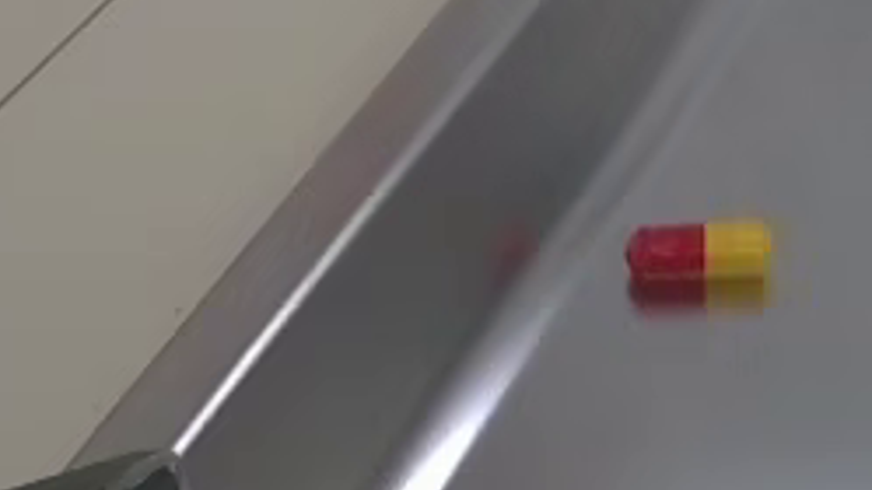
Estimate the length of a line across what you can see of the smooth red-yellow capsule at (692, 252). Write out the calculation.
Real size ≈ 1.9 cm
Endpoints: (628, 252), (772, 252)
Size in pixels = 772 - 628 = 144 px
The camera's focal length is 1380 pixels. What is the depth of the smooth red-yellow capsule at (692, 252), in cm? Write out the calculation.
Distance = focal length * real size / size in pixels = 1380 * 1.9 / 144 = 18.2 cm
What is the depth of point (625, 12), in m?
0.202
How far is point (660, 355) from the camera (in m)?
0.186
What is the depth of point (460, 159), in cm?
18.1
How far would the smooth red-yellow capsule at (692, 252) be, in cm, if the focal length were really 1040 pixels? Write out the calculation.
Distance = focal length * real size / size in pixels = 1040 * 1.9 / 144 = 13.7 cm
